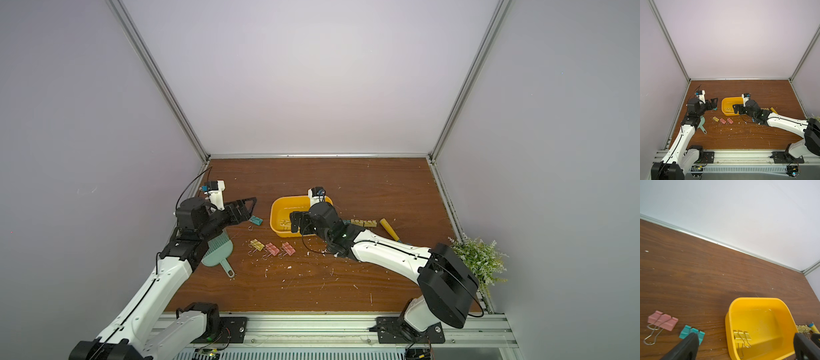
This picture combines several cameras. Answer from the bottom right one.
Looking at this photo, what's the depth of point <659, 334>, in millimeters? It's roughly 244 millimeters from the lens.
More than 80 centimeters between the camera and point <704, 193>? no
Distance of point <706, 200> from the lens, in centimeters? 40.2 centimeters or so.
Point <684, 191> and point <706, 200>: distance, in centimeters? roughly 7.1 centimeters
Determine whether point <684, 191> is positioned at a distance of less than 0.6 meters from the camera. yes
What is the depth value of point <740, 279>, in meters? Approximately 0.433 meters.
